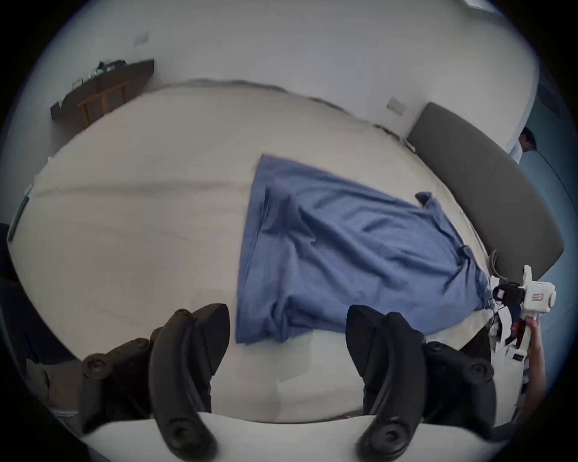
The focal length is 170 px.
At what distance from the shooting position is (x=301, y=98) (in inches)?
37.03

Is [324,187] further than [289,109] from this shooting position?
No

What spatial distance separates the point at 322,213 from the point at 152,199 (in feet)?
0.817

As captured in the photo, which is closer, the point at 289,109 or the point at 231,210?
the point at 231,210

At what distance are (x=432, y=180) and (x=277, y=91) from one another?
1139 millimetres

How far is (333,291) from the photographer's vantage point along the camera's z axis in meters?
0.182

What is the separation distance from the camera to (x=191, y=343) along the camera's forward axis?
5.7 cm

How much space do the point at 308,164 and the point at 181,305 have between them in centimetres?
32.9

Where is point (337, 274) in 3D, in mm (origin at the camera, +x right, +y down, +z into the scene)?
(56, 50, 192)

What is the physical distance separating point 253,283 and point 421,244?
35.1 cm

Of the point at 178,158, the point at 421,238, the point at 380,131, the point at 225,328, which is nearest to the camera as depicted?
the point at 225,328

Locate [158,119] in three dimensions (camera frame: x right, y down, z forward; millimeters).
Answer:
(-389, -334, 336)

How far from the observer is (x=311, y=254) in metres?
0.200

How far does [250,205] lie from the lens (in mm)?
226

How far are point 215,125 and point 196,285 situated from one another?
15.81 inches

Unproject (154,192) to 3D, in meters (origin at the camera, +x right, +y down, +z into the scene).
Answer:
(-0.194, -0.057, 0.194)

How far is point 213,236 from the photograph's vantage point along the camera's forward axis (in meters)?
0.185

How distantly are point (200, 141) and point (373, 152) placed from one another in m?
0.586

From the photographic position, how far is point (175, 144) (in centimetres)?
27.3

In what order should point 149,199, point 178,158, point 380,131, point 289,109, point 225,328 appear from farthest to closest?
point 380,131
point 289,109
point 178,158
point 149,199
point 225,328

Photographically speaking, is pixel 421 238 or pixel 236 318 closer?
pixel 236 318

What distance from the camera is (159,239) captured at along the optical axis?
0.160m

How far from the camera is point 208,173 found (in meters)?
0.245
